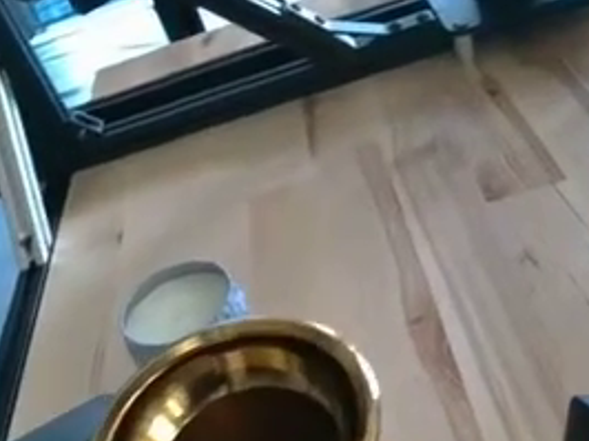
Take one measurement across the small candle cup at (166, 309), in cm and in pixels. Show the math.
Actual size ≈ 6.0 cm
Edge pixels: (122, 331), (232, 278)
Size in the image = √((232 - 122)² + (331 - 278)²) = 122 px
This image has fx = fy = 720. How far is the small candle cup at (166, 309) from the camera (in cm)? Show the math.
Depth = focal length × actual size / size in the image = 720 × 6.0 / 122 = 35.4 cm
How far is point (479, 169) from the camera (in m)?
0.415
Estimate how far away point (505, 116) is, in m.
0.445
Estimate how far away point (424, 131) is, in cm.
45.8
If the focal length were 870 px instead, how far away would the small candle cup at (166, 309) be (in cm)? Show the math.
Depth = focal length × actual size / size in the image = 870 × 6.0 / 122 = 42.8 cm
